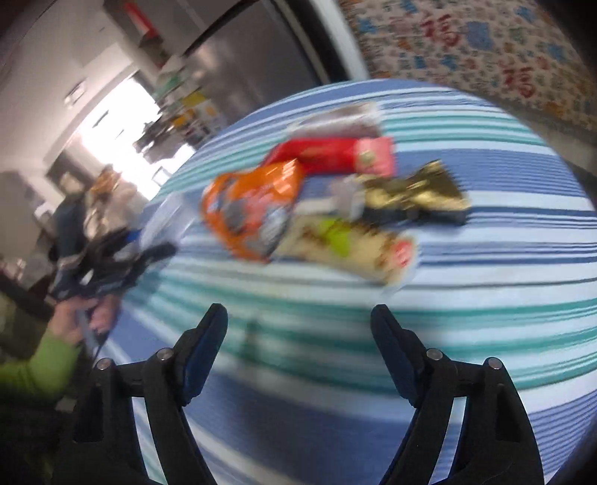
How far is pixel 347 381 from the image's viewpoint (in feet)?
0.35

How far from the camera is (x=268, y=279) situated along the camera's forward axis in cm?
16.8

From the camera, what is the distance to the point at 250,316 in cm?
15.8

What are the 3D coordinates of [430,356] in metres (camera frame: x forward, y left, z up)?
(0.068, -0.050, -0.041)

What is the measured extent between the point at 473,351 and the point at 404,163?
15.1 cm

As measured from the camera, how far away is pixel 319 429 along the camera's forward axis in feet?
0.32

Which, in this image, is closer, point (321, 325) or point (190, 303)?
point (321, 325)

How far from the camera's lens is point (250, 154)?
29.2cm

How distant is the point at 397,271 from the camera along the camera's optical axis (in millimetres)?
123

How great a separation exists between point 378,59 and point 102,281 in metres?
0.89

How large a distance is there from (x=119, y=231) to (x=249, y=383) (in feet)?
0.85

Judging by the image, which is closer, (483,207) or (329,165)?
(483,207)

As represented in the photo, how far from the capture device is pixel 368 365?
109 millimetres

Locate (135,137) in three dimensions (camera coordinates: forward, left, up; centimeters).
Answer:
(179.0, 171.1, 114.7)

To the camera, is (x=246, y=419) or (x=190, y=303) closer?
(x=246, y=419)

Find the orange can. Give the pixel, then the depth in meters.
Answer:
[253, 209], 0.161 meters

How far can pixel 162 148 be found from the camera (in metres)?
1.94

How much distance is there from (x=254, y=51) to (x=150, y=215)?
0.85 meters
